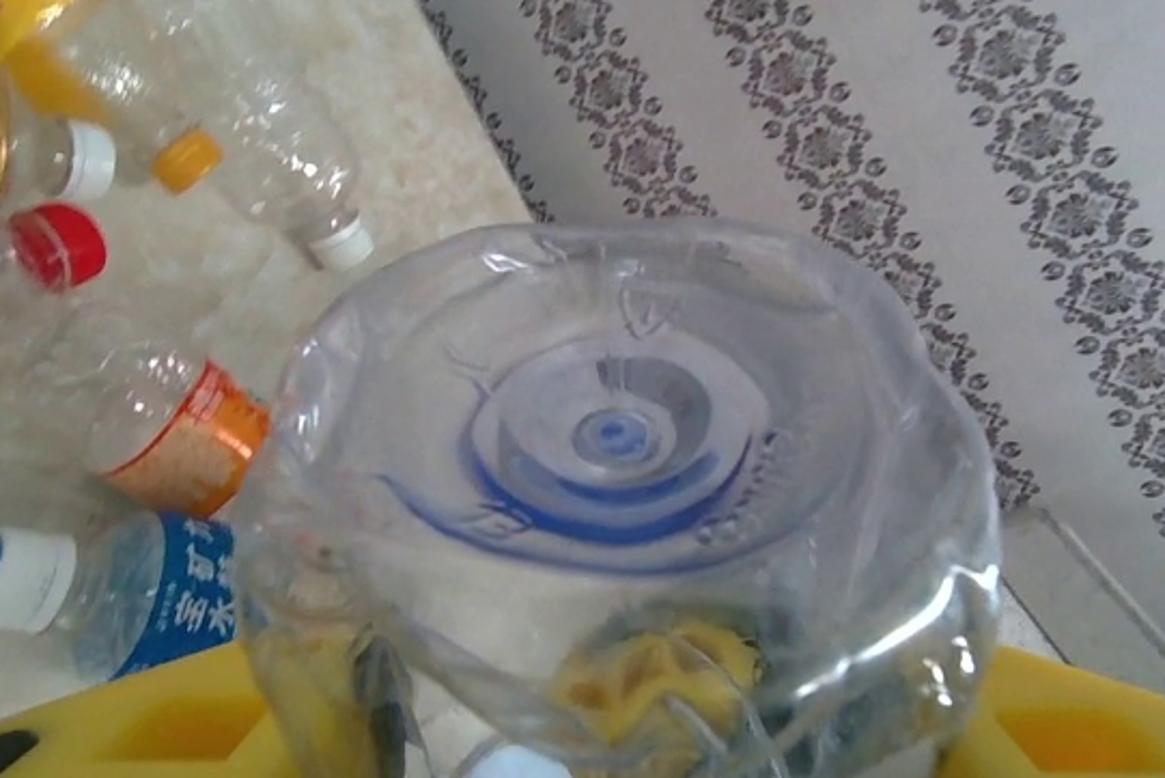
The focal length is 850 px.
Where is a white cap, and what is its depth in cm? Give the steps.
Location: (18, 582)
Edge pixels: (11, 628), (26, 530)
Apparent span = sqrt((26 - 11)**2 + (628 - 530)**2) = 99 px
True span ~ 3.0 cm
Distance from the camera = focal length * true span / apparent span = 850 * 3.0 / 99 = 25.8 cm
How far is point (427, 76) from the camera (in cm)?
61.1
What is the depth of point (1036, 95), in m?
0.554
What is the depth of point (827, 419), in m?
0.082
